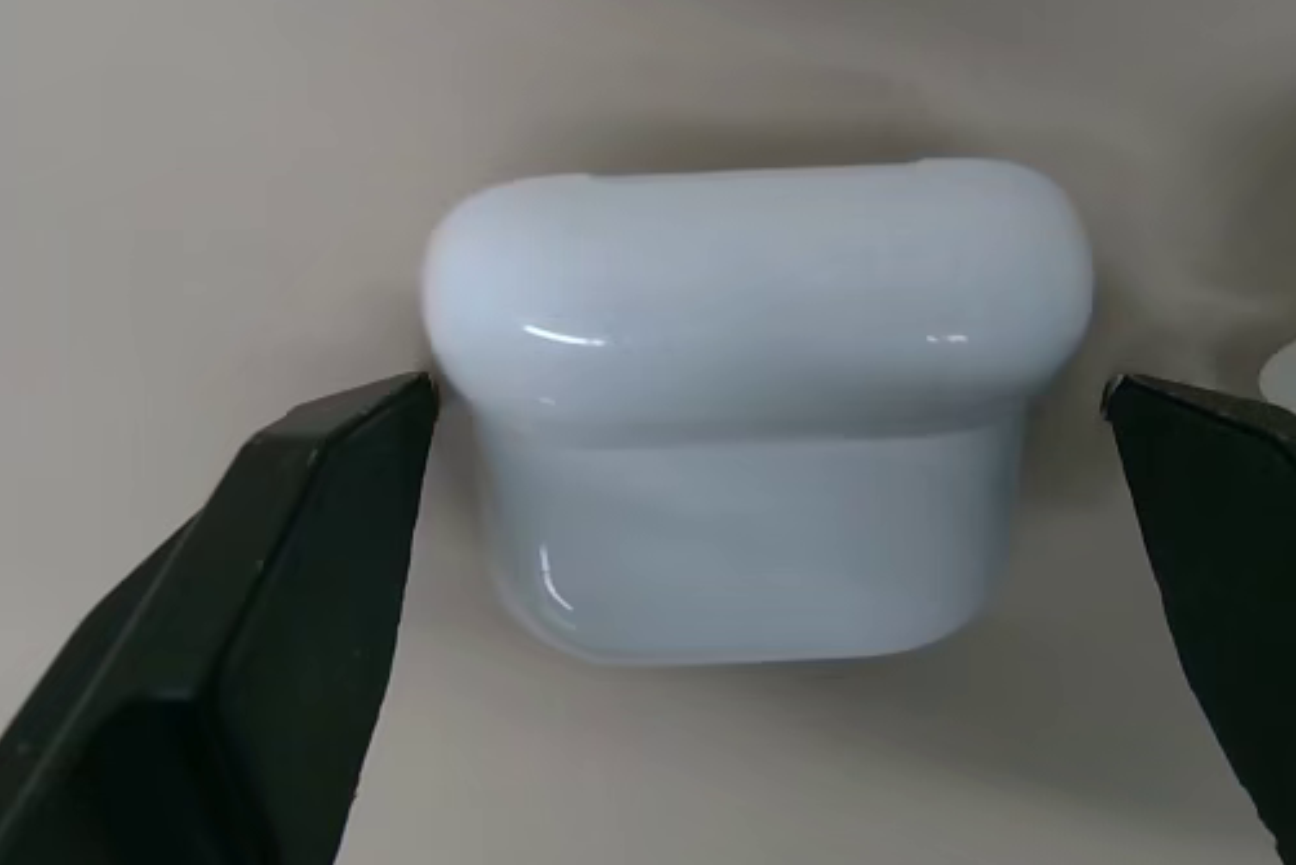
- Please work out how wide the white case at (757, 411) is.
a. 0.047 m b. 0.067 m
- a
